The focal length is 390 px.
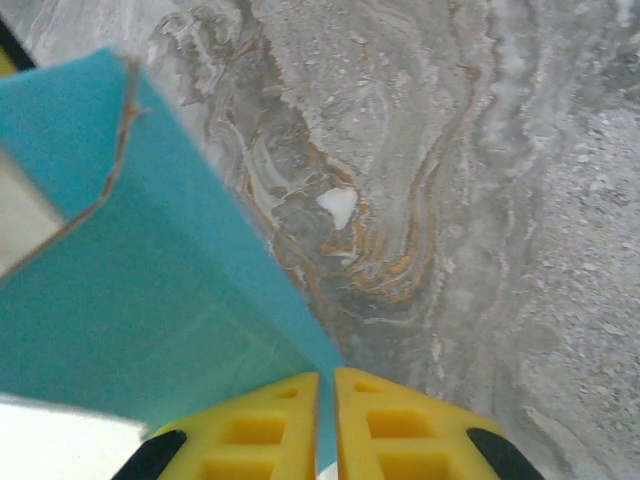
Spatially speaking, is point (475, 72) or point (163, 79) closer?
point (475, 72)

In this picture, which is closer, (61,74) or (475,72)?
(61,74)

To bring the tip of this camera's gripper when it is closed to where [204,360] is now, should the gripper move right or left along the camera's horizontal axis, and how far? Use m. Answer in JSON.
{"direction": "left", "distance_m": 0.024}

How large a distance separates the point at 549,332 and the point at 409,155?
94mm

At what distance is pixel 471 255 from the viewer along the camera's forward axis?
0.156 meters

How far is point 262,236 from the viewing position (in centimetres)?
19.1

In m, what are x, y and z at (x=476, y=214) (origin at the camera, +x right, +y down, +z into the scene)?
(0.064, -0.011, 0.161)

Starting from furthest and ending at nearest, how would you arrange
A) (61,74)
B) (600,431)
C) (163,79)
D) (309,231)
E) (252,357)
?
(163,79)
(309,231)
(600,431)
(252,357)
(61,74)

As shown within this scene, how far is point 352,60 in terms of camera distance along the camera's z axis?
0.216 metres

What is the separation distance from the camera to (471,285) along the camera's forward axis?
0.152 meters

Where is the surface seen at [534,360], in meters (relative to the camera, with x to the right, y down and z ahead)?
(0.075, 0.042, 0.135)

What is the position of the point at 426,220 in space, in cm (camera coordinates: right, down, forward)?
(4.5, -0.9, 16.7)

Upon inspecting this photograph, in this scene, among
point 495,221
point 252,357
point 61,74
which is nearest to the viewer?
point 61,74

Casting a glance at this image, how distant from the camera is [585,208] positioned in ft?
0.488

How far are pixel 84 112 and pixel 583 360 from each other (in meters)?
0.156

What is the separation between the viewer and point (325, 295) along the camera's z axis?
16.9 centimetres

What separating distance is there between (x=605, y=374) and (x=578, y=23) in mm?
156

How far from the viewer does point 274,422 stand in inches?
2.81

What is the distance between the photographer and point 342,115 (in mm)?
204

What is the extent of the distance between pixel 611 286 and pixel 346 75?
0.520 feet

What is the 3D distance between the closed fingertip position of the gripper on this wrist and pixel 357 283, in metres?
0.076

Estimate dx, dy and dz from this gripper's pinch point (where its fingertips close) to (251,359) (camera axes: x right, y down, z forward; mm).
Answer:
(-16, -11, -12)

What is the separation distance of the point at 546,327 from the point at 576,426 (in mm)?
32

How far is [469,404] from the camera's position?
13.7cm

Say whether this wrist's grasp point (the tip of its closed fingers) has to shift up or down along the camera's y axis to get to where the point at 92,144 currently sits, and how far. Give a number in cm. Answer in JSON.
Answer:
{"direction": "up", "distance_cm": 4.9}

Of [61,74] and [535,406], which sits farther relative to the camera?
[535,406]

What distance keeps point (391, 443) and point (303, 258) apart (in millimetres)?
123
